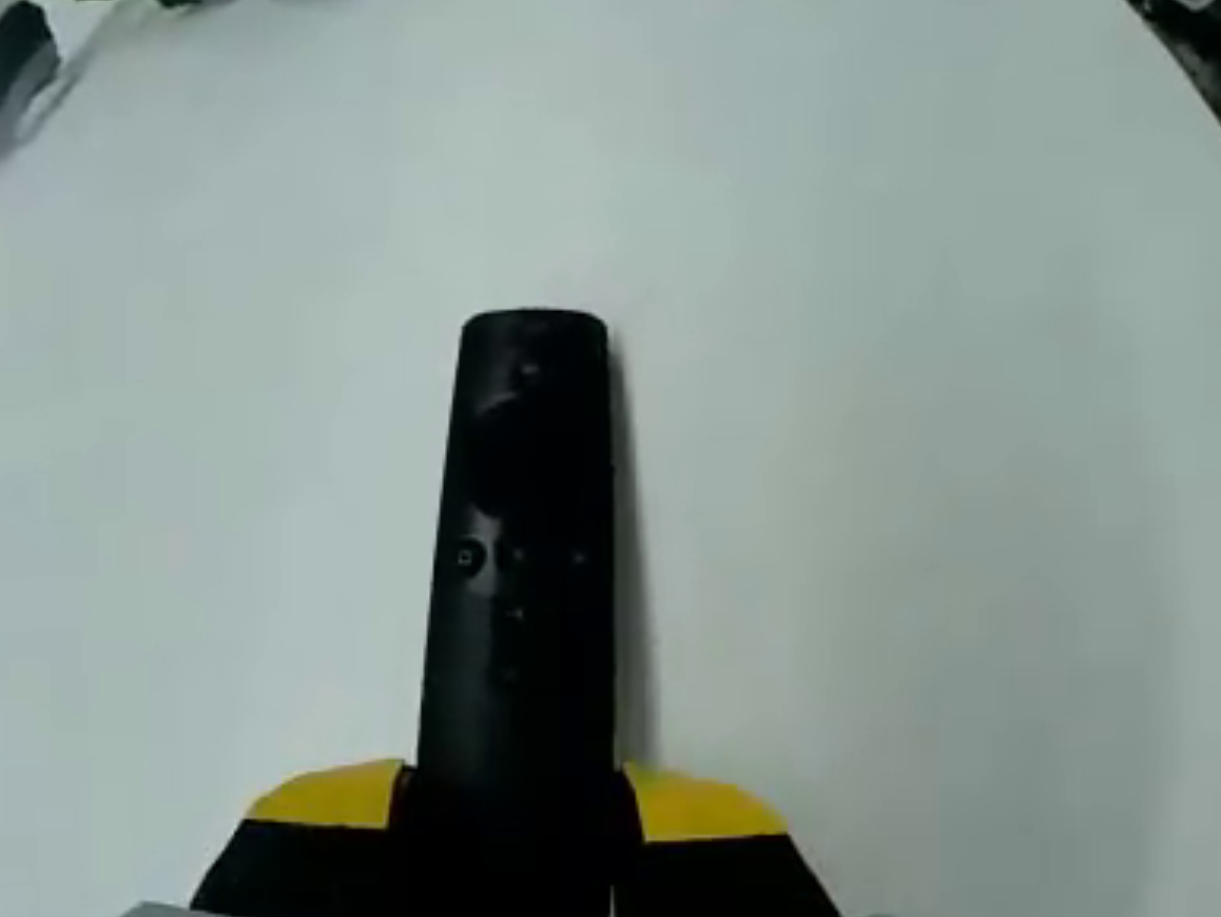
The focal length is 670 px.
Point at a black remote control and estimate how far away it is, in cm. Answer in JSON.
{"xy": [507, 804], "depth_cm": 9.8}
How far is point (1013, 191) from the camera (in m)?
0.168
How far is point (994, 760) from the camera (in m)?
0.110
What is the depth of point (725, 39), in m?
0.221
